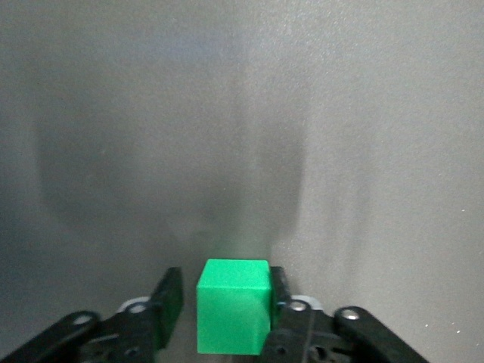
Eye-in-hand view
The left/right displacement of the green cube near [234, 287] relative to the tool tip is 0.6 cm right.
Seen from the hand camera, aiming at the green cube near [234, 287] calls for a shift up.
